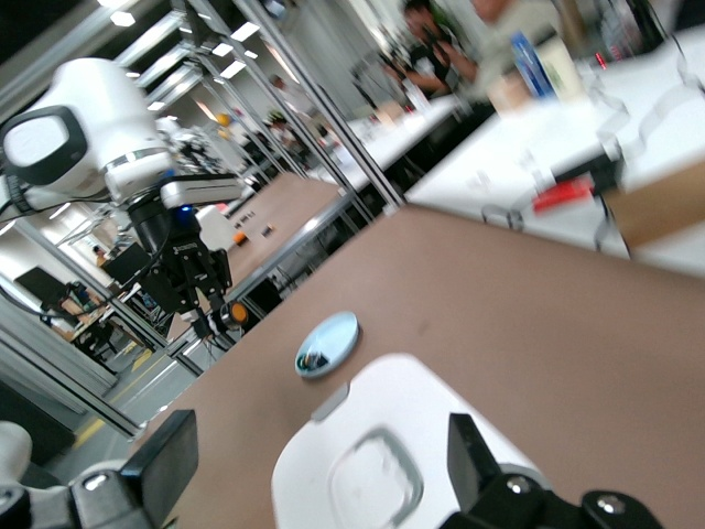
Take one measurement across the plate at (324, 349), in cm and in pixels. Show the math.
Actual size ≈ 18.1 cm
Edges: (299, 374), (356, 317)
Size in pixels = sqrt((356 - 299)^2 + (374 - 317)^2) = 81 px
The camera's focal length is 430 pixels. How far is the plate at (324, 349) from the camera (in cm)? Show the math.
Depth = focal length * actual size / size in pixels = 430 * 18.1 / 81 = 96.1 cm
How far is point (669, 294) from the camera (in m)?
0.549
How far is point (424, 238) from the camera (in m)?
1.116
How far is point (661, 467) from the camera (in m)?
0.413
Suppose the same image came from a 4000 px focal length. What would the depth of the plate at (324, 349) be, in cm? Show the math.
Depth = focal length * actual size / size in pixels = 4000 * 18.1 / 81 = 893.8 cm
